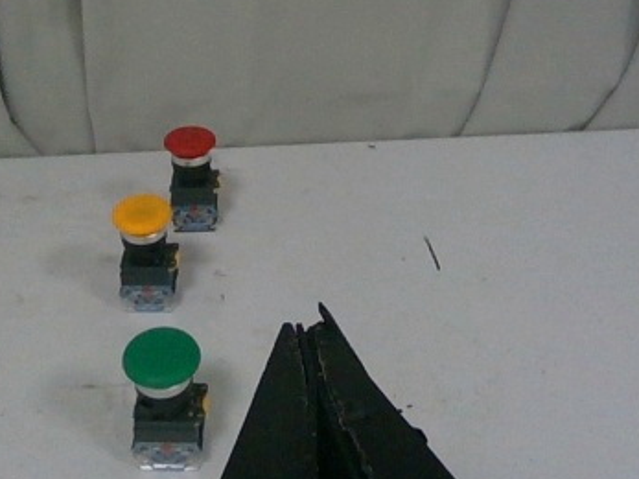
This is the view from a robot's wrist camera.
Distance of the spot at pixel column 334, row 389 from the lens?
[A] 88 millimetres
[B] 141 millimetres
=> [A]
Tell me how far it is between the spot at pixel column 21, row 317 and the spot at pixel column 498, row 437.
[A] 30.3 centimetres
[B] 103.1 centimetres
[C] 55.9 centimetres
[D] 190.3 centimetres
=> [A]
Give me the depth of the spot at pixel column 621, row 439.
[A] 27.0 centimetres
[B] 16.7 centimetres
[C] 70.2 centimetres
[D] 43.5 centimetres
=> [D]
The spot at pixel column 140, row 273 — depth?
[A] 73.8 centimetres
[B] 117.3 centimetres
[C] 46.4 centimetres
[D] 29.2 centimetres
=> [C]
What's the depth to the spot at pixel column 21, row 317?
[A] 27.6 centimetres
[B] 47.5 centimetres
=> [B]
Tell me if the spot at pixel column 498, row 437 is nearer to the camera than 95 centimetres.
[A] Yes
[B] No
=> [A]
